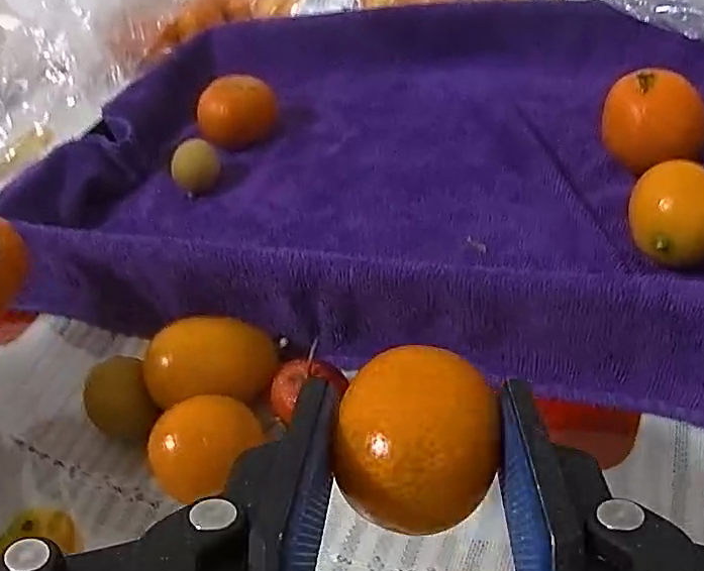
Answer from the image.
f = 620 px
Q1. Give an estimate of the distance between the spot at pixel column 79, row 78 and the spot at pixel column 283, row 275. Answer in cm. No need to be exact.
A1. That's roughly 33 cm.

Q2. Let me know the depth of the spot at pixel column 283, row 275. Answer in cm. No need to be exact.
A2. 18 cm.

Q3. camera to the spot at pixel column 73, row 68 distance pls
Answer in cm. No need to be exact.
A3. The depth is 41 cm.

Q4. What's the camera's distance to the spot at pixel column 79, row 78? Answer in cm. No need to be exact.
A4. The spot at pixel column 79, row 78 sits about 42 cm away.

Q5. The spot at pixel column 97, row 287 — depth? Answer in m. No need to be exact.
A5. Looks like 0.23 m.

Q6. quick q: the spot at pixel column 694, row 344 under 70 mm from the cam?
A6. Nope.

